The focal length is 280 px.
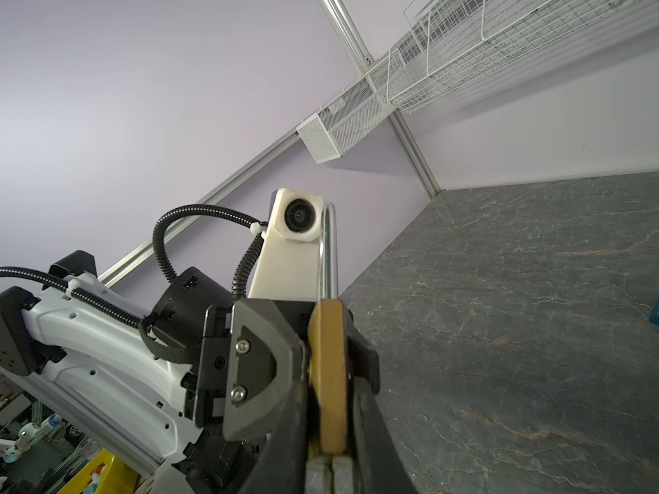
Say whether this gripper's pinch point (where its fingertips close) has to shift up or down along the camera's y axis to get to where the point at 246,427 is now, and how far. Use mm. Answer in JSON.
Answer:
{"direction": "down", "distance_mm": 31}

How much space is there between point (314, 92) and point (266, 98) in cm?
13.6

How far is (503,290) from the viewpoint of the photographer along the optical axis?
0.442 m

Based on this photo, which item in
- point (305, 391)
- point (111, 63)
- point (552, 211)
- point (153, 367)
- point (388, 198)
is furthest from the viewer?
point (388, 198)

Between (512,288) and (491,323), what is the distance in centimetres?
6.8

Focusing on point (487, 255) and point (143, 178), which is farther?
point (143, 178)

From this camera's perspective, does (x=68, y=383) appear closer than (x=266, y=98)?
Yes

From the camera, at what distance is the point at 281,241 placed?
186mm

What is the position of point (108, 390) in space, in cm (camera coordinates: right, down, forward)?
(-25.8, 15.7, 32.6)

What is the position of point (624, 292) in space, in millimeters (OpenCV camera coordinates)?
(352, 51, 335)

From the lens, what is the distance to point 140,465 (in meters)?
0.636

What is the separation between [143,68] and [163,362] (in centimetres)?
61.3

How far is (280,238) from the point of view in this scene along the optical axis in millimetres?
186

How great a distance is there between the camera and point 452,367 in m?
0.401

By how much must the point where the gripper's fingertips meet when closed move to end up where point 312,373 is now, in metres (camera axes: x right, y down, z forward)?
(-0.003, -0.010, -0.008)

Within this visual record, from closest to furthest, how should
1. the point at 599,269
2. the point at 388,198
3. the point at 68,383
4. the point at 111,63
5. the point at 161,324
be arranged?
1. the point at 161,324
2. the point at 68,383
3. the point at 599,269
4. the point at 111,63
5. the point at 388,198

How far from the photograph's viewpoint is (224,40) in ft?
2.115

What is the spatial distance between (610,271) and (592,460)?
22.6 cm

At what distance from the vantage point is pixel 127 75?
22.87 inches

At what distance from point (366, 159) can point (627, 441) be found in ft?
2.334

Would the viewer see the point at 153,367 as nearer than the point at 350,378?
No

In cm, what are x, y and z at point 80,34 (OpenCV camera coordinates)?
(-50.7, -40.4, 54.5)

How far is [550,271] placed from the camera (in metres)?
0.416

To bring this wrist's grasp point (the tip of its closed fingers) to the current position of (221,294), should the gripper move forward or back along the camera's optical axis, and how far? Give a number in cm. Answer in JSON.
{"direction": "forward", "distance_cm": 16.3}

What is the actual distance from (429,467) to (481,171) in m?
0.643

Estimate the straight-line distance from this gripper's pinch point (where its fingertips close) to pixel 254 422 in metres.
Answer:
0.051

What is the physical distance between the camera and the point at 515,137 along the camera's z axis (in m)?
0.606
